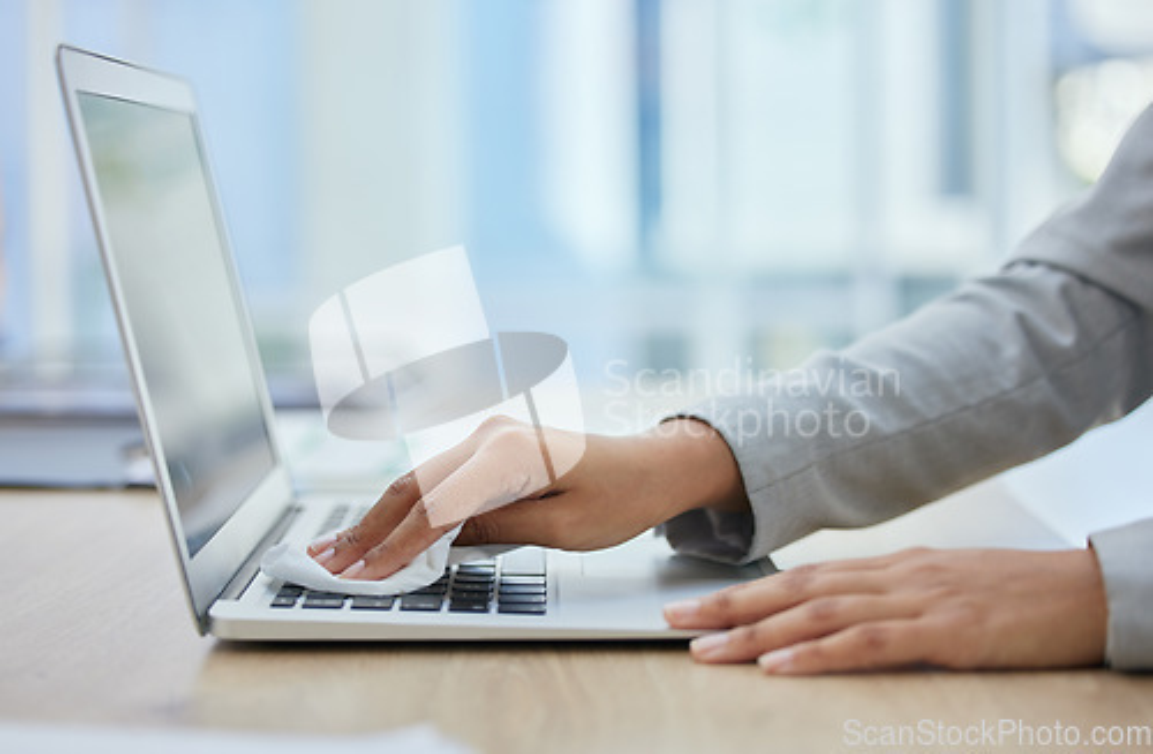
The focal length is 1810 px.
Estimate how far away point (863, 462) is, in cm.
80.7
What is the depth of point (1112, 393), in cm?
86.8
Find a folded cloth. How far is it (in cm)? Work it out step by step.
Position in the image: (395, 584)
Edges: (266, 572), (510, 547)
Span in the image = sqrt((510 - 266)**2 + (572 - 547)**2) = 245 px
True span ~ 9.5 cm
Depth = focal length * true span / span in the image = 1810 * 9.5 / 245 = 70.2 cm
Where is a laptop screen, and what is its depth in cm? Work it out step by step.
Position in the image: (181, 305)
Edges: (130, 102), (227, 517)
Span in the image = sqrt((227 - 130)**2 + (517 - 102)**2) = 426 px
True span ~ 18.0 cm
Depth = focal length * true span / span in the image = 1810 * 18.0 / 426 = 76.5 cm
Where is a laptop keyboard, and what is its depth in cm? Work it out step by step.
Position in the image: (446, 591)
Edges: (277, 591), (547, 584)
Span in the image = sqrt((547 - 277)**2 + (591 - 584)**2) = 270 px
True span ~ 10.7 cm
Depth = focal length * true span / span in the image = 1810 * 10.7 / 270 = 71.7 cm
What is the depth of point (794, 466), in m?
0.789
